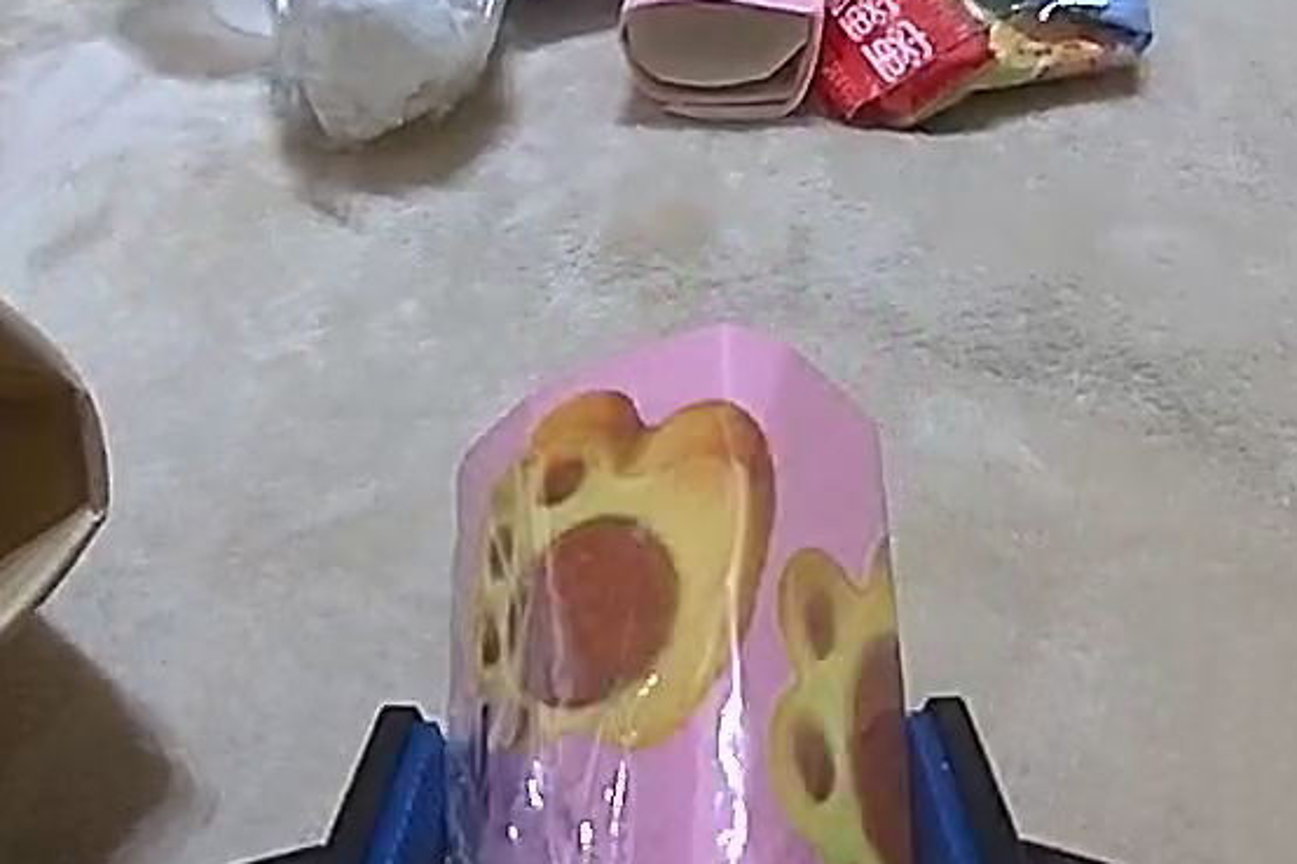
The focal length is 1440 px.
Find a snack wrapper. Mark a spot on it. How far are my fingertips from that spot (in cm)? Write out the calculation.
Where the fingertips would meet: at (667, 795), depth ≈ 12.9 cm
Snack wrapper: at (680, 687), depth ≈ 10.3 cm
Ahead = object depth − fingertip depth = 10.3 − 12.9 = -2.6 cm
Right of the fingertips ≈ 0.1 cm
Down from the fingertips ≈ -1.6 cm
Distance = √(ahead² + right² + down²) = √((-2.6)² + 0.1² + (-1.6)²) = 3.1 cm
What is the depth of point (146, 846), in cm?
16.8
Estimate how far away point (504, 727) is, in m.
0.110
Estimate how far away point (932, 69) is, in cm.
23.7
